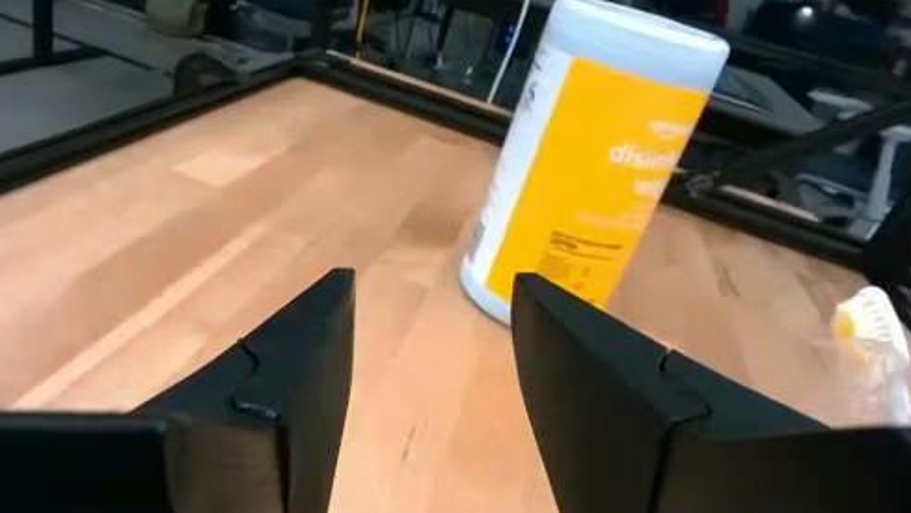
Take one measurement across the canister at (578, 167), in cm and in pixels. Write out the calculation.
True size ≈ 10.0 cm
Endpoints: (506, 141), (660, 198)
Size in pixels = √((660 - 506)² + (198 - 141)²) = 164 px
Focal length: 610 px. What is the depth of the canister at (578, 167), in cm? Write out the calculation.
Distance from the camera = focal length · true size / size in pixels = 610 · 10.0 / 164 = 37.2 cm
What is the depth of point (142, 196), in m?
0.451
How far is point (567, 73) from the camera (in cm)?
35.0
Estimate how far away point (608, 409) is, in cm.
7.0
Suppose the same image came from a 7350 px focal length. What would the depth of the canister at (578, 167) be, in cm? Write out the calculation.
Distance from the camera = focal length · true size / size in pixels = 7350 · 10.0 / 164 = 448.2 cm
